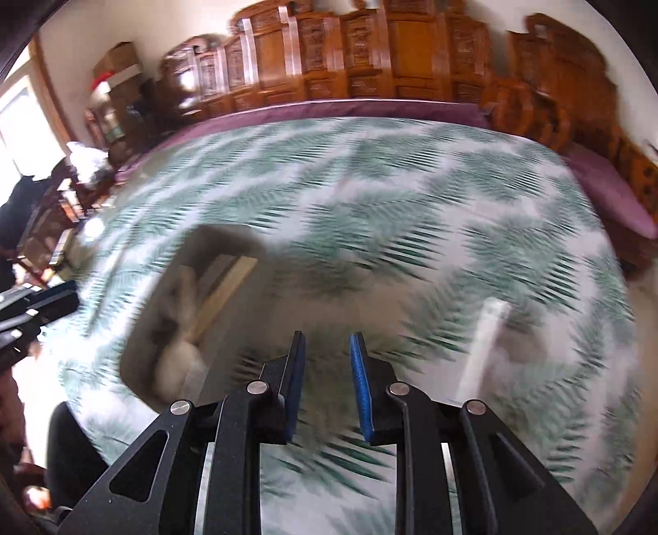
Depth of pixel (x=397, y=81) from the viewer in millimetres? No need to be exact.
Answer:
Approximately 869 mm.
Depth-wise, how much farther is pixel (x=496, y=136) than pixel (x=419, y=196) in millimetres? No need to be exact.
Answer:
Approximately 95 mm.
Which has the larger depth value, pixel (x=257, y=270) or pixel (x=382, y=215)?
Answer:
Pixel (x=382, y=215).
Checking: how far is pixel (x=116, y=336) from my camera right now in millimetres? No need to be exact.
Answer:
Approximately 274 mm.
What distance is pixel (x=464, y=224) from the camera at in millimetres? No need to be exact.
Answer:
Approximately 287 mm.
